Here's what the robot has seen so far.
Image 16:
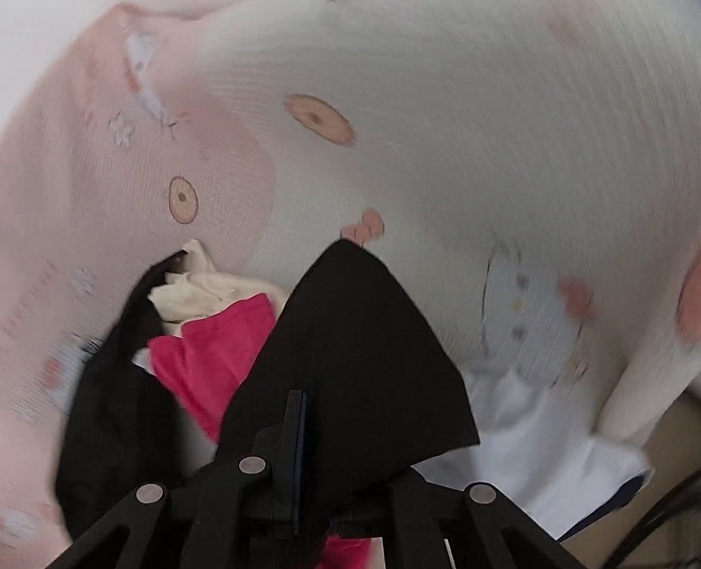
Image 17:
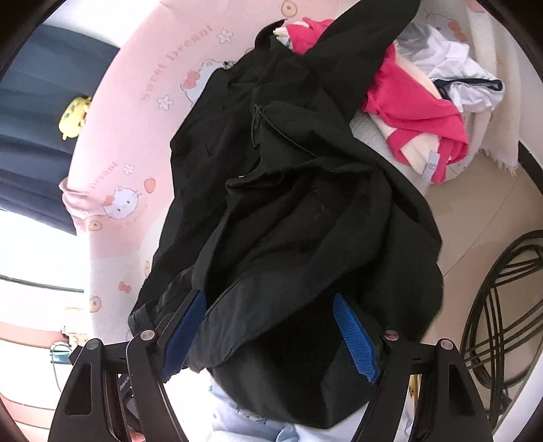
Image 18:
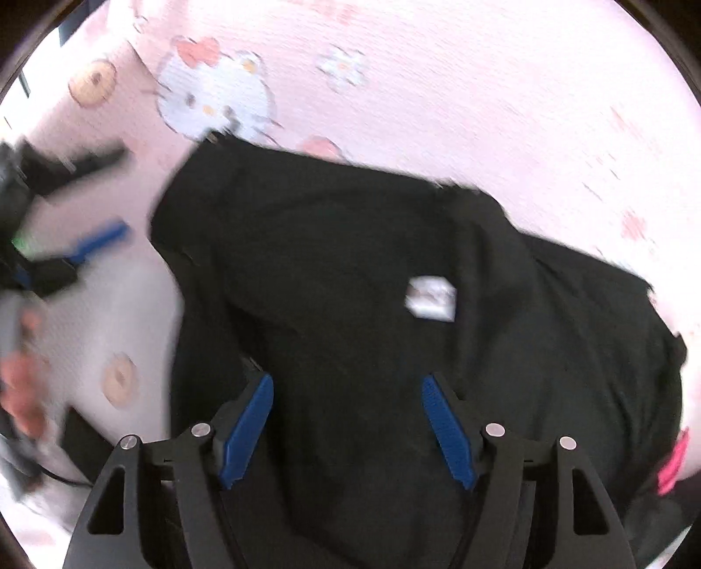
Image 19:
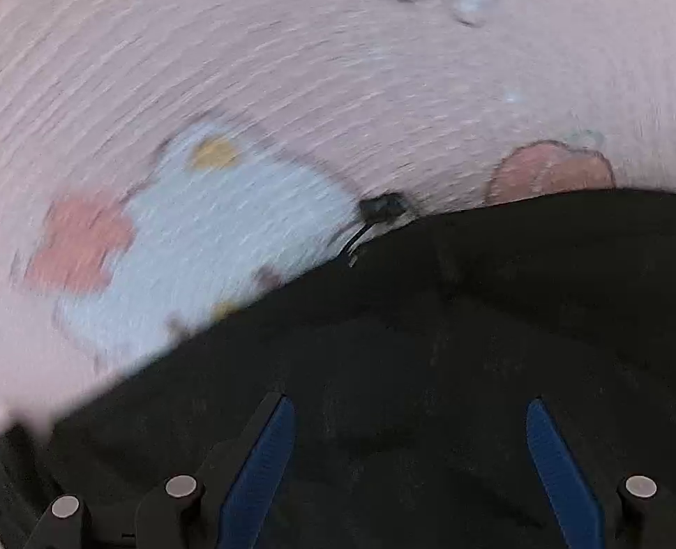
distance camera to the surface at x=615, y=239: 16.0cm.
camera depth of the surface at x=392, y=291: 19.1cm.
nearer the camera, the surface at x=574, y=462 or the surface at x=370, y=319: The surface at x=574, y=462.
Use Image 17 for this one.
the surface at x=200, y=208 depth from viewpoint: 34.0cm.
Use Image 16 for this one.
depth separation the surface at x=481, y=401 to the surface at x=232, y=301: 16.9cm.
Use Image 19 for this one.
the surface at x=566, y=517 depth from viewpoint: 7.0cm.
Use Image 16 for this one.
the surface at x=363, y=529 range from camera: 6.7cm.
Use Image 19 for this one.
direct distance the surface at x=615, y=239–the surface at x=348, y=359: 13.3cm.
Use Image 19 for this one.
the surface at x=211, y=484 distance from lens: 7.7cm.
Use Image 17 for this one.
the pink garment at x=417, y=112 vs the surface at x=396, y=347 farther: The pink garment at x=417, y=112.
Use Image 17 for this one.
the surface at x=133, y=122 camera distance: 52.2cm.
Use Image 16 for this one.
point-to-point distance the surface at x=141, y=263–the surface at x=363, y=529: 54.9cm.
